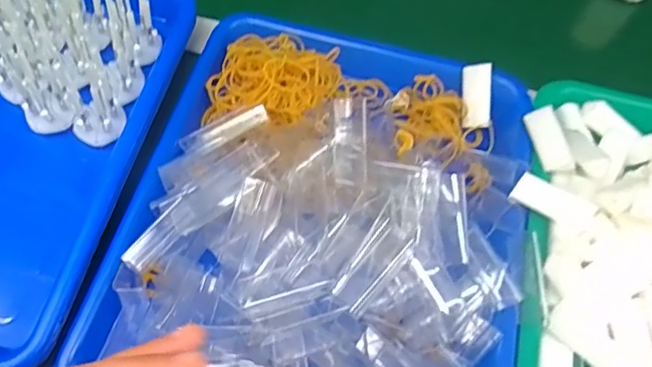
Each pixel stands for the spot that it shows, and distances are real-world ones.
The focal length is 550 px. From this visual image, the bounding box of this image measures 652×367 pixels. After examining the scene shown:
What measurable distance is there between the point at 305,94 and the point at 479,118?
134 millimetres

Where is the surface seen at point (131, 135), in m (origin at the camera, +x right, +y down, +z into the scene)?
(-0.135, -0.033, 0.363)

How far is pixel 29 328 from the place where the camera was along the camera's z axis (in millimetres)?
291

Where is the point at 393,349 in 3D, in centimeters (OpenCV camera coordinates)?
(3.8, 10.1, 34.2)

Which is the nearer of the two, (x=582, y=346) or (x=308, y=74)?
(x=582, y=346)

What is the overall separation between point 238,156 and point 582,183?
224mm

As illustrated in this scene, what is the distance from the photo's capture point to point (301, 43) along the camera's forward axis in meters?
0.454

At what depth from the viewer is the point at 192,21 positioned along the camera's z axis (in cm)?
43.7

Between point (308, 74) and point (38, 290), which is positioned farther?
point (308, 74)

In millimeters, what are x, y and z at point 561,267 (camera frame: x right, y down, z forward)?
(136, 51, 365)

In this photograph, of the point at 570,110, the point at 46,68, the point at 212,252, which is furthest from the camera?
the point at 570,110

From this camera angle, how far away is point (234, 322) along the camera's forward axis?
0.319 meters

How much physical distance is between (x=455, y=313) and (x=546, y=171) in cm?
12.9

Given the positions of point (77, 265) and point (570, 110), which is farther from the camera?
point (570, 110)

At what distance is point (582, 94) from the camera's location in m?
0.453

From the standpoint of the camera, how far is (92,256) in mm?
321

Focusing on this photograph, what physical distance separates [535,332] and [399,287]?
0.080m

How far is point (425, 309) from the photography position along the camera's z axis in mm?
348

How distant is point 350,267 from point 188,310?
0.101 meters

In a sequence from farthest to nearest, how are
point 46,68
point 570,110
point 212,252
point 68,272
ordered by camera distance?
point 570,110
point 46,68
point 212,252
point 68,272

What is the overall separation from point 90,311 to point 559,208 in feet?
0.977

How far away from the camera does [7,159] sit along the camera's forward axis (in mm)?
368

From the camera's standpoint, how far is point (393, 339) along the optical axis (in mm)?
344
